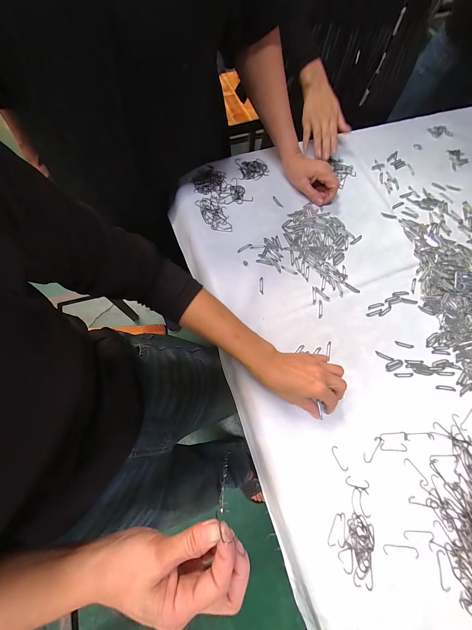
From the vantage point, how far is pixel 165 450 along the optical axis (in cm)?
39.8

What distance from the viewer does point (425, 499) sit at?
0.313 meters

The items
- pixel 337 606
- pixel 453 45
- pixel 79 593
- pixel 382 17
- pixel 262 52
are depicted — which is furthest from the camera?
pixel 453 45

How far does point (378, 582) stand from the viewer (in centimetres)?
27.7

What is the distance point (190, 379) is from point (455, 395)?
0.448 metres

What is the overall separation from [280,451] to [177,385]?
0.688 feet

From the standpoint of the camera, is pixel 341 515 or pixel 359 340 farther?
pixel 359 340

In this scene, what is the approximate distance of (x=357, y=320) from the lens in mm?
411

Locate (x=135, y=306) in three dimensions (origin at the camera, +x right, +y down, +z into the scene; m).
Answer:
(-0.543, -0.040, 1.250)

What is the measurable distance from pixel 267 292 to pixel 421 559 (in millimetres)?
425

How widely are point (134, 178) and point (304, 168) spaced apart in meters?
0.341

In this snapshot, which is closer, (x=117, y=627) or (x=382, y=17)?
(x=382, y=17)

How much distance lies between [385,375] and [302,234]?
299 millimetres

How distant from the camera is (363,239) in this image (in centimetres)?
47.1

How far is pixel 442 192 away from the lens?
50.9cm

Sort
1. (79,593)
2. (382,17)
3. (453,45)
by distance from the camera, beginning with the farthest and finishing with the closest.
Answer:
1. (453,45)
2. (382,17)
3. (79,593)

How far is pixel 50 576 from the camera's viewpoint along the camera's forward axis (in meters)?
0.188

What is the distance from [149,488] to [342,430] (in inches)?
12.73

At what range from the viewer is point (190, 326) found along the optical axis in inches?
12.65

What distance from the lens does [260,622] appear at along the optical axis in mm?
819

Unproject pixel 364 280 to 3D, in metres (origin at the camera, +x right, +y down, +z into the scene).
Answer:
(0.238, -0.062, 0.439)

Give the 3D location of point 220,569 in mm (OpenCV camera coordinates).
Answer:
(-13, 200, 174)

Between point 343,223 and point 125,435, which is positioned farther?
point 343,223
